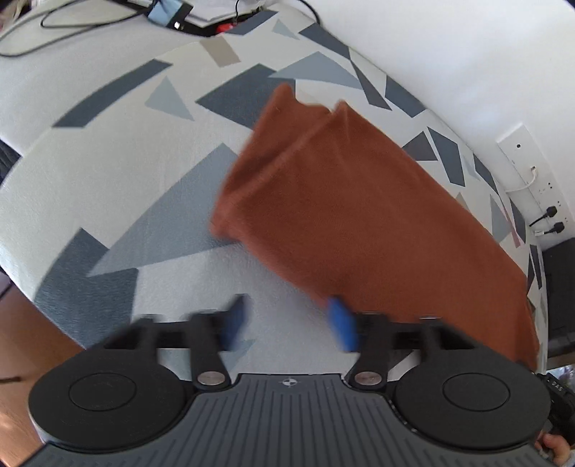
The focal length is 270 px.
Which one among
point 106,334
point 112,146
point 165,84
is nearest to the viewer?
point 106,334

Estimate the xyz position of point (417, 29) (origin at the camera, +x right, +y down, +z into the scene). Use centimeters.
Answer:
(24.7, -39.5, 35.2)

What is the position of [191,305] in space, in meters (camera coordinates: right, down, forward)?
(-0.064, 0.045, 0.162)

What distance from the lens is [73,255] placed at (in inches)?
5.25

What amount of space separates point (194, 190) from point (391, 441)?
0.652 feet

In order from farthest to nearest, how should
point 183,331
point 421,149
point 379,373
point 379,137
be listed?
point 421,149 → point 379,137 → point 183,331 → point 379,373

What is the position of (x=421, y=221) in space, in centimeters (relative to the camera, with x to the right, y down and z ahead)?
(13.8, -1.4, 25.4)

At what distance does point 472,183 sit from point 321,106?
359 mm

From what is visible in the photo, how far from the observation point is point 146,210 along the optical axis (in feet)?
0.564

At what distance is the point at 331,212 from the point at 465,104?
1.562 ft

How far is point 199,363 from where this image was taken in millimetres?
66

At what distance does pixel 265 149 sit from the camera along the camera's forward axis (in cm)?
20.8

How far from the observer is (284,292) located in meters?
0.191

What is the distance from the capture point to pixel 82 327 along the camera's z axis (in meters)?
0.123

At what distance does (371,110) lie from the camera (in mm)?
351

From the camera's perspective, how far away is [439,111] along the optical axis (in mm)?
463

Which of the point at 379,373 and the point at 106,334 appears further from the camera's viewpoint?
the point at 106,334

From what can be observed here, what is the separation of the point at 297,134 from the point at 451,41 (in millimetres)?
428

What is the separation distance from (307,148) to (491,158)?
0.542 metres

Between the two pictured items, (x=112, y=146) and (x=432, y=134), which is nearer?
(x=112, y=146)

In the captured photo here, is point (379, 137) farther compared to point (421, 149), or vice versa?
point (421, 149)

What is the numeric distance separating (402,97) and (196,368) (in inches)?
20.69

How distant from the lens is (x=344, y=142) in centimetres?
25.0
